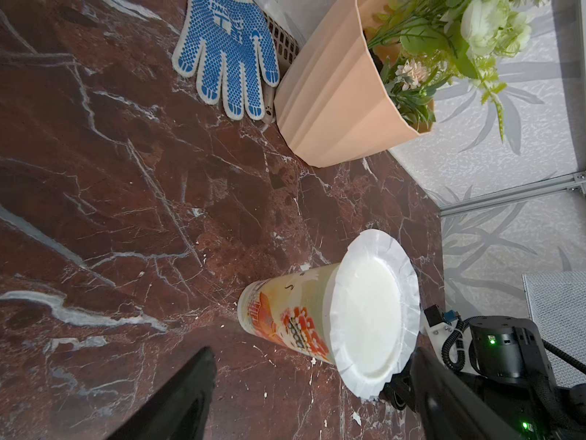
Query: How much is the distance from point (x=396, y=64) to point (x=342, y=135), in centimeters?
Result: Roughly 12.0 centimeters in a straight line.
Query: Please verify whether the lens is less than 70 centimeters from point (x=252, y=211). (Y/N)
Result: Y.
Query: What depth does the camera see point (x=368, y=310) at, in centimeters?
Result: Estimated at 18.5 centimeters.
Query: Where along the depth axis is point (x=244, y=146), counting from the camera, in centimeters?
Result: It's roughly 35.1 centimeters from the lens.
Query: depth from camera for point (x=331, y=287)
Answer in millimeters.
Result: The depth is 164 millimeters.
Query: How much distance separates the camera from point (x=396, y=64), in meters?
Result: Approximately 0.324 meters.
